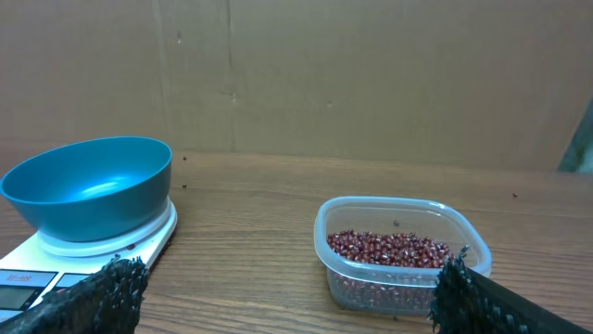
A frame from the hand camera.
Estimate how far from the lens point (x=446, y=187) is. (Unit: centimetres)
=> 53 centimetres
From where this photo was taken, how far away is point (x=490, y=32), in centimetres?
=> 52 centimetres
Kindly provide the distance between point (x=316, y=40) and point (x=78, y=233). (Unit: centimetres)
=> 46 centimetres
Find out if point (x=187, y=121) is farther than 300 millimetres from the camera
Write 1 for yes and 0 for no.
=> 1
